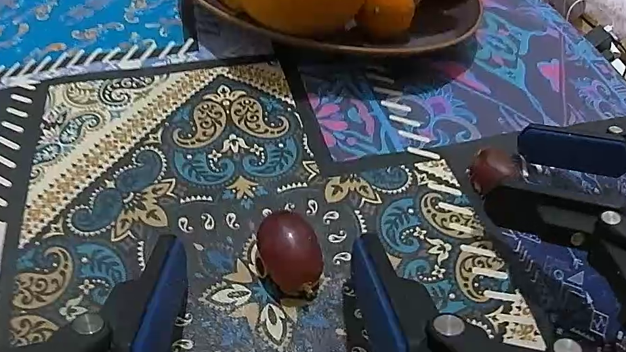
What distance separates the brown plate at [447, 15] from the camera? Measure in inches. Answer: 9.3
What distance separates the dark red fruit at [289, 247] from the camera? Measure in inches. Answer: 4.8
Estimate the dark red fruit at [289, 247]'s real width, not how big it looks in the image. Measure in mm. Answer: 18
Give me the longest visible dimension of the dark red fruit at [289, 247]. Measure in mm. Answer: 27
